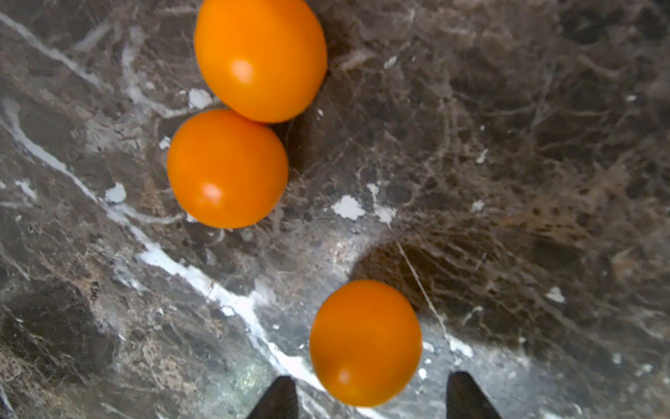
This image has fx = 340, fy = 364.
Determine whether the point at x=637, y=156 is positioned at a distance of less than 1 inch from the camera. -> Nope.
What's the camera depth reading for the point at x=612, y=391? -> 3.7 inches.
From this vantage point, how far off is the point at x=513, y=67? -> 3.3 inches.
Estimate depth: the point at x=551, y=148. -> 3.3 inches.
